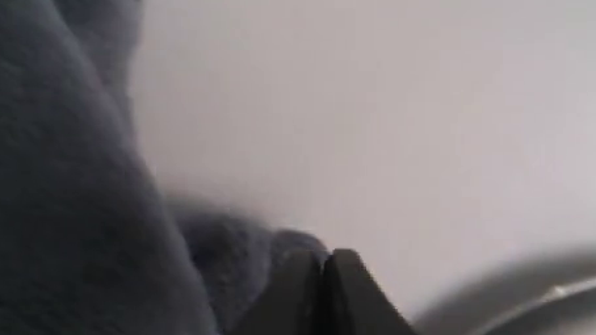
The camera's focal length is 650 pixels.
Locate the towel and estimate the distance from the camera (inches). (12, 188), 6 inches
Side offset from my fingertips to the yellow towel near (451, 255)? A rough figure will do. This image doesn't seem to have a yellow towel in it.
